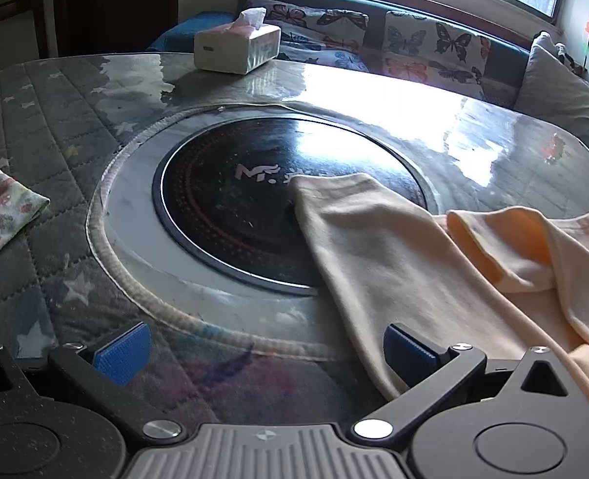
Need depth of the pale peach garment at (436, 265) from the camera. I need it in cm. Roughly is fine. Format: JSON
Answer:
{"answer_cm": 21}
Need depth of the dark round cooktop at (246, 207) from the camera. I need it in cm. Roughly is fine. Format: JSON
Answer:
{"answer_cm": 26}
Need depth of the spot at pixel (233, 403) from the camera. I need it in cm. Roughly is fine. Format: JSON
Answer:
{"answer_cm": 15}
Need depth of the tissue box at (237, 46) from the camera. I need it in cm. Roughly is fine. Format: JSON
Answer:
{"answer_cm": 43}
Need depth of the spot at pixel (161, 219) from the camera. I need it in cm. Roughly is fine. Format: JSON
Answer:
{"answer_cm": 24}
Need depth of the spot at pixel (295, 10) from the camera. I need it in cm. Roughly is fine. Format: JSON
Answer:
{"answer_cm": 153}
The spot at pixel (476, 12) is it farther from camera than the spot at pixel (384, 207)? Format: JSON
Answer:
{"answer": true}
